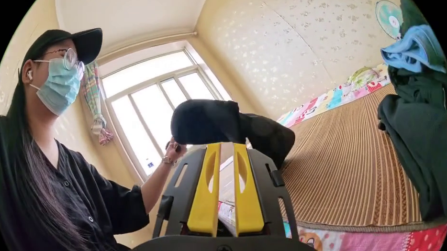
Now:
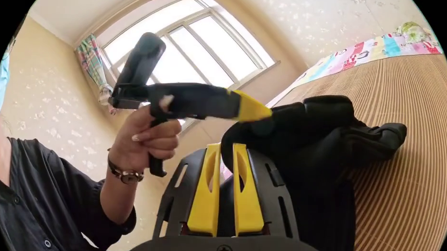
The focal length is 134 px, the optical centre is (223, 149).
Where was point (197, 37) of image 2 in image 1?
[184, 90]
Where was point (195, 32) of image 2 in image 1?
[182, 85]
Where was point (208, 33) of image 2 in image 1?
[193, 88]
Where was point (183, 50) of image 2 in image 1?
[170, 100]
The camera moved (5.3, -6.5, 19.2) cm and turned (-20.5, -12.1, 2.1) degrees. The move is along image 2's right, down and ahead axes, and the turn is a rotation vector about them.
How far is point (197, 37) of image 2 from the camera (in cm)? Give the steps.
Same point in image 1: (184, 90)
Lens distortion: too large to triangulate
Estimated depth ≈ 136.5 cm
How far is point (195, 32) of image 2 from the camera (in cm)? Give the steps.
Same point in image 1: (182, 85)
Lens distortion: too large to triangulate
Estimated depth ≈ 135.0 cm
